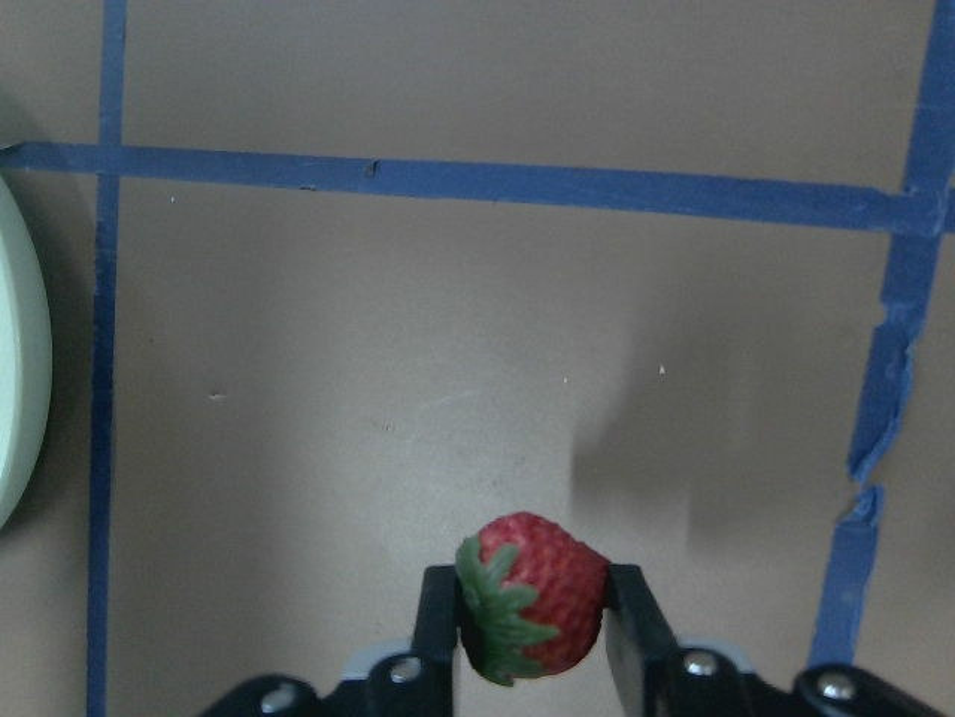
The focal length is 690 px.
EE-frame delta to the strawberry at column 531, row 581 = left: 0.1 centimetres, up: 1.5 centimetres and back: 1.9 centimetres
